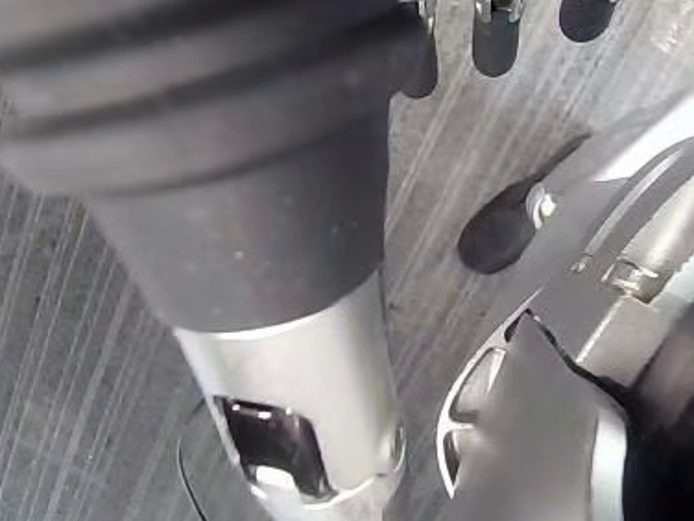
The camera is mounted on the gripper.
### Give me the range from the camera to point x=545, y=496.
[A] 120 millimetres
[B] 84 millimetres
[B] 84 millimetres

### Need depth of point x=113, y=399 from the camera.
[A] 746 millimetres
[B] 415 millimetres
[A] 746 millimetres

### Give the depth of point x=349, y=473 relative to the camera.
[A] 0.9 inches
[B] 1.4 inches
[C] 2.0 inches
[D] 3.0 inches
[D] 3.0 inches

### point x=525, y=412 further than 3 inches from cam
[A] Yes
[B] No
[A] Yes

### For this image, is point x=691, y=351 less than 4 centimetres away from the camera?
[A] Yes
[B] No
[B] No

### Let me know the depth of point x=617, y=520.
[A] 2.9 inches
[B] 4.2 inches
[A] 2.9 inches

